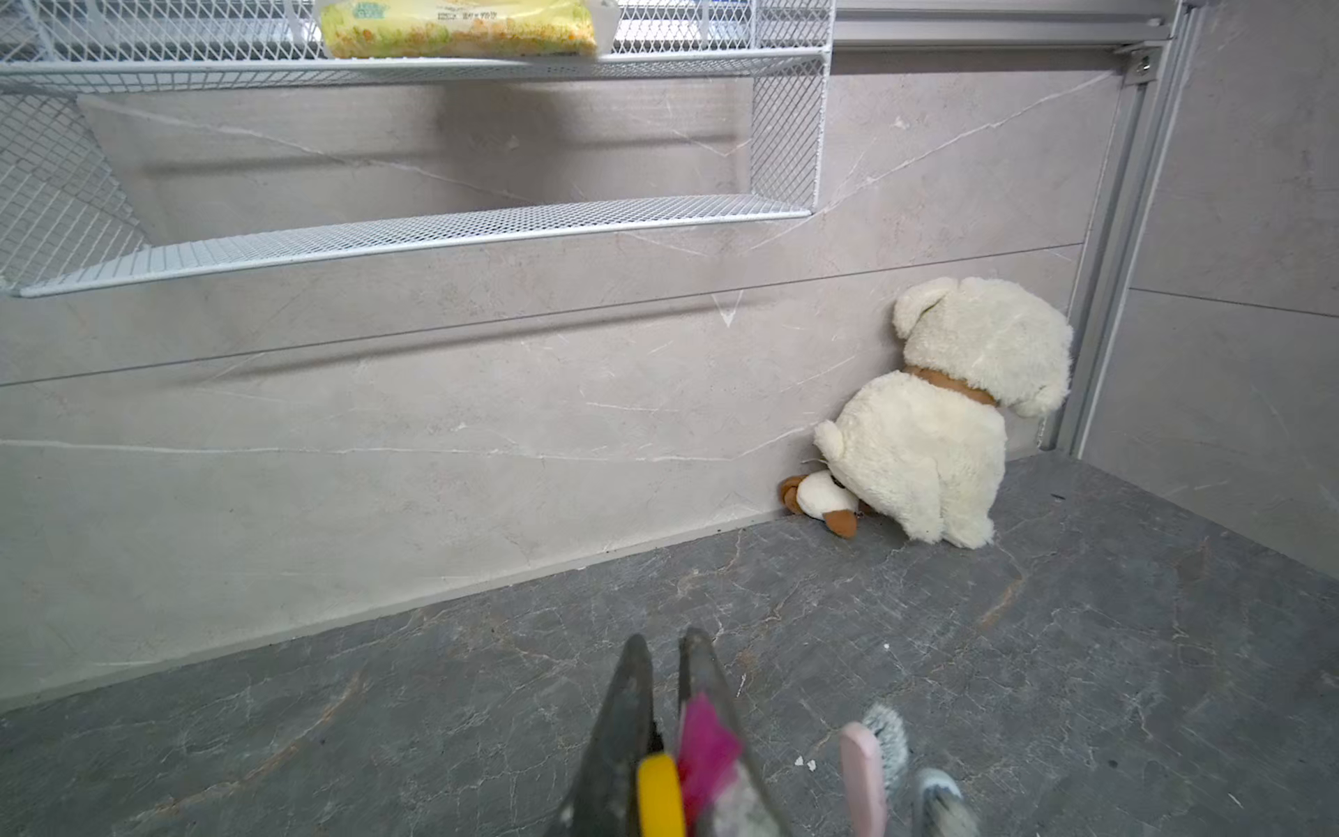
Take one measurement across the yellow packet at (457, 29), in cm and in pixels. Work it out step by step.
Real size ≈ 12.0 cm
Opposite edges: (320, 29), (595, 29)
Apparent size = 595 - 320 = 275 px
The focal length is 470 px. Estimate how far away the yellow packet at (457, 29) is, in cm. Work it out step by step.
Depth = focal length × real size / apparent size = 470 × 12.0 / 275 = 20.5 cm
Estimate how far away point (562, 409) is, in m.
0.432
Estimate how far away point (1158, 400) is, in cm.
51.9
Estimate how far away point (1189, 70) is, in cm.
45.3
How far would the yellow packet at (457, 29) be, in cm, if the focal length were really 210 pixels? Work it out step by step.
Depth = focal length × real size / apparent size = 210 × 12.0 / 275 = 9.2 cm
